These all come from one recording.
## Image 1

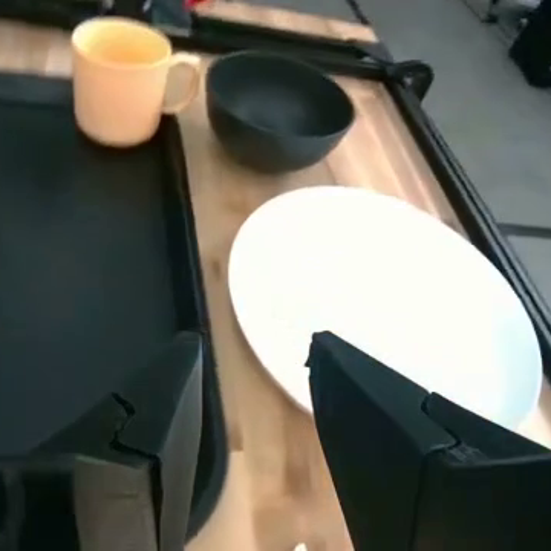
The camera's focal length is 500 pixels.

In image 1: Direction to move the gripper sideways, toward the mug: left.
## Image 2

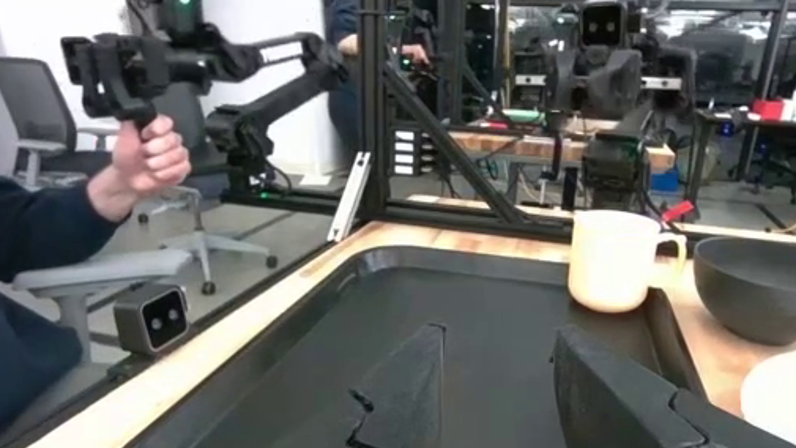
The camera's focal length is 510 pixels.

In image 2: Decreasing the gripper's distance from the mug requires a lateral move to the right.
